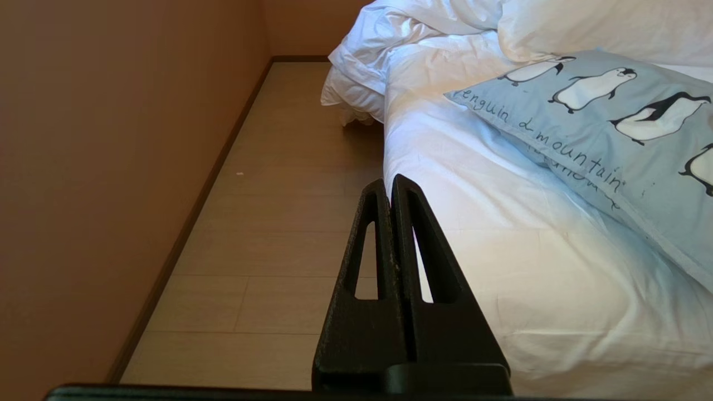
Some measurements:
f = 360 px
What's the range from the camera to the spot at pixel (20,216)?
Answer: 712mm
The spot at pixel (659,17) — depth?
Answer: 935mm
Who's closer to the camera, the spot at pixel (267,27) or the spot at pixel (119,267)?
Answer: the spot at pixel (119,267)
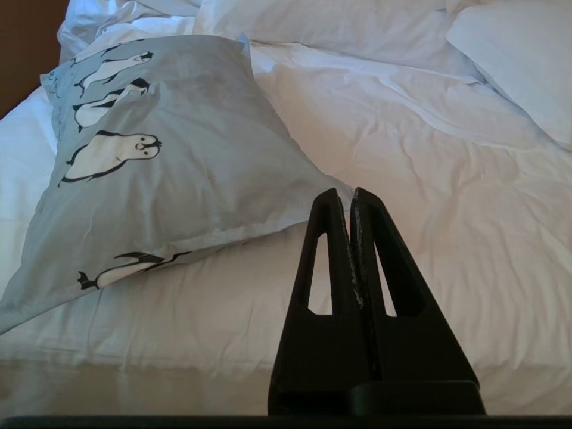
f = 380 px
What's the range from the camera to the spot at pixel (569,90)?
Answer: 692mm
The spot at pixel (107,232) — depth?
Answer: 419mm
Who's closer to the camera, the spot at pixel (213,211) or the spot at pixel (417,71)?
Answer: the spot at pixel (213,211)
